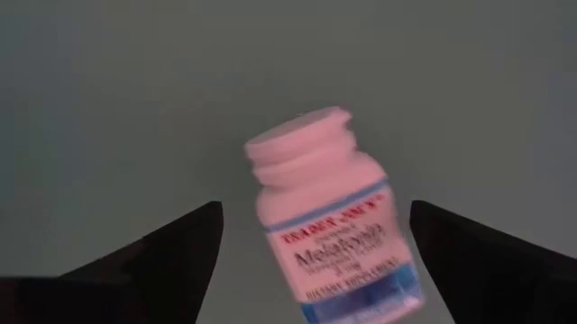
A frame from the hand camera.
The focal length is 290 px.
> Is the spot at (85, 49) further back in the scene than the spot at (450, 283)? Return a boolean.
True
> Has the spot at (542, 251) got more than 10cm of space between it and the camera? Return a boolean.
False
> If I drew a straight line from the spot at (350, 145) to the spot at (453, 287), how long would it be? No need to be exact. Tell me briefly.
Just about 5cm.
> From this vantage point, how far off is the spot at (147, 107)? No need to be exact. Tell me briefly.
It's 12cm away.
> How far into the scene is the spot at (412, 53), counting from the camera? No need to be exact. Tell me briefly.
13cm, roughly.
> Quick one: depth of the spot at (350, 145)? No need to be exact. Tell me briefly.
Close to 10cm.
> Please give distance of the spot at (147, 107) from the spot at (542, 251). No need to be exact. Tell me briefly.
It's about 14cm.
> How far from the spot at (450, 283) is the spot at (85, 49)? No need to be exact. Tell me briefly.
Close to 15cm.
